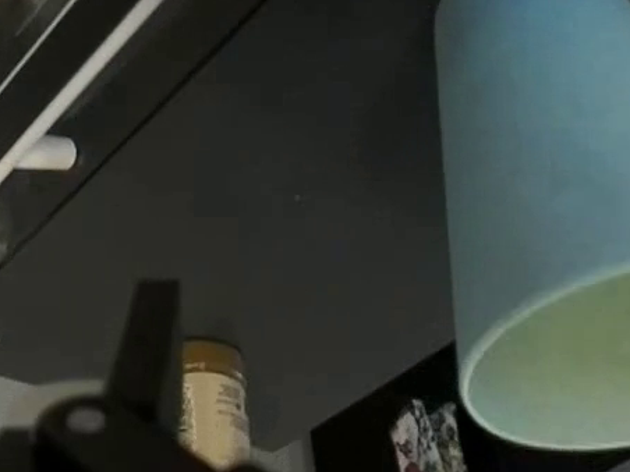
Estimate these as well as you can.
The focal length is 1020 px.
lens-to-spot at pixel 290,332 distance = 46.2 centimetres
lens-to-spot at pixel 42,233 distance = 38.1 centimetres
lens-to-cup at 595,170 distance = 23.5 centimetres
lens-to-spot at pixel 363,177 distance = 37.9 centimetres
